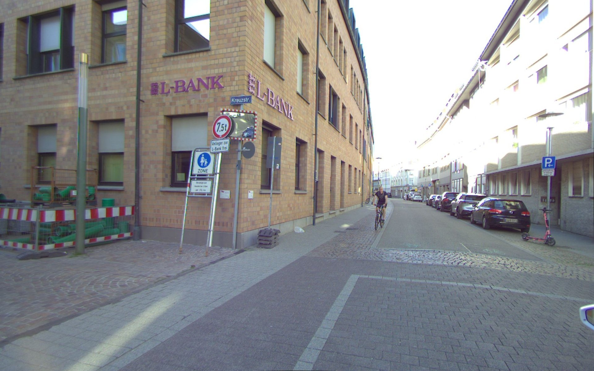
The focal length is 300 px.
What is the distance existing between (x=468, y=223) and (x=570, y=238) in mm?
4272

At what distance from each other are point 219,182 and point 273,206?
2.57 metres

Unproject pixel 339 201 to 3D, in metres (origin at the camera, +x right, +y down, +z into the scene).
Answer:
(2.89, 0.94, 21.90)

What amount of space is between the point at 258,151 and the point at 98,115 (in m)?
5.31

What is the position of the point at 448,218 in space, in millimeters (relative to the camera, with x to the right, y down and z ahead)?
(8380, 1677, 17092)

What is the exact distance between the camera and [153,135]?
29.1 ft

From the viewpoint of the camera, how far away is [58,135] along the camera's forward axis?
401 inches

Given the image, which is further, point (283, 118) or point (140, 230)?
point (283, 118)

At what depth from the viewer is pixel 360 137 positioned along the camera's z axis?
109 feet

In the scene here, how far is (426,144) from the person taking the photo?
63674mm

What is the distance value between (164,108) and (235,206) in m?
3.53

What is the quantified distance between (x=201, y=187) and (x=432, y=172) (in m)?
55.8

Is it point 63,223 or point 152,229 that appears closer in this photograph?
point 63,223

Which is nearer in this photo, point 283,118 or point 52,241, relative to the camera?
point 52,241

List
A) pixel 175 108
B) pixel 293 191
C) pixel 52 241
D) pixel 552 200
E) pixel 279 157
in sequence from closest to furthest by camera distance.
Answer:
1. pixel 52 241
2. pixel 175 108
3. pixel 279 157
4. pixel 293 191
5. pixel 552 200

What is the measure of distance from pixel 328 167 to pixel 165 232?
1159 cm

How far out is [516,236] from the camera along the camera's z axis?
11.2m

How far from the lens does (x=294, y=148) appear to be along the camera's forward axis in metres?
13.4

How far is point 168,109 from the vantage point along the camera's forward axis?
870cm

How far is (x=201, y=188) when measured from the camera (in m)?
7.38

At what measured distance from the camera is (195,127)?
8713 mm

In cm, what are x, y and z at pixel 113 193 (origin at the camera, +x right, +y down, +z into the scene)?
(-569, 16, 933)

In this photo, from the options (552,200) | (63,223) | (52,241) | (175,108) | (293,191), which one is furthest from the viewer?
(552,200)
